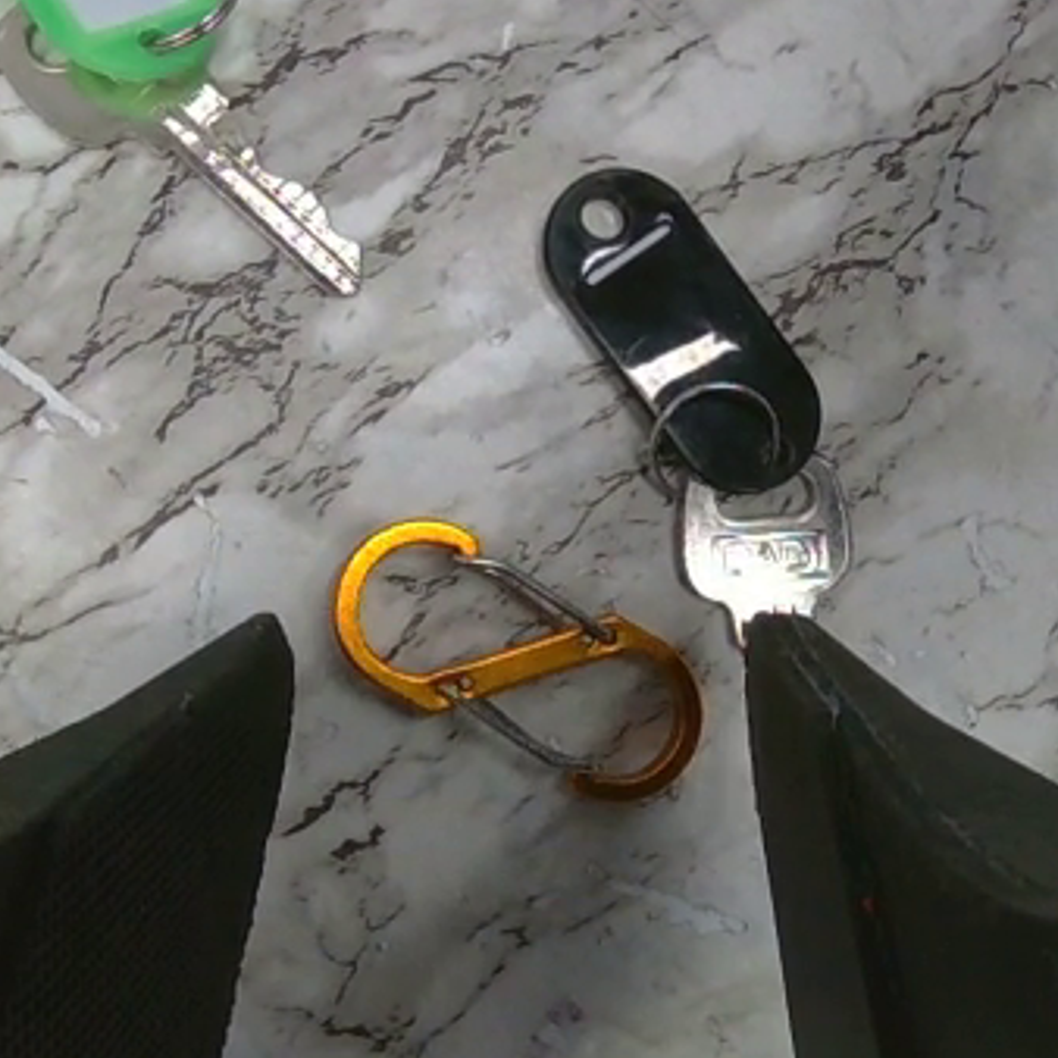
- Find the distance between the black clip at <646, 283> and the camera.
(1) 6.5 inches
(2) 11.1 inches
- 1
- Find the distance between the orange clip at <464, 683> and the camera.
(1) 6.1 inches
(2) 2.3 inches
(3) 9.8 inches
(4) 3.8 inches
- 1
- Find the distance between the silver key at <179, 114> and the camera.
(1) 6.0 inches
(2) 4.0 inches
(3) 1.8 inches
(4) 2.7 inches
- 1
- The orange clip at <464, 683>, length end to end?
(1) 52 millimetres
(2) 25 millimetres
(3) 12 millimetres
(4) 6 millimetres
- 1
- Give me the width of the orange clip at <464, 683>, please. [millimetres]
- 19 millimetres
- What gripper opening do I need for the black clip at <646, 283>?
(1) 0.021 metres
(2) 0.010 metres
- 1
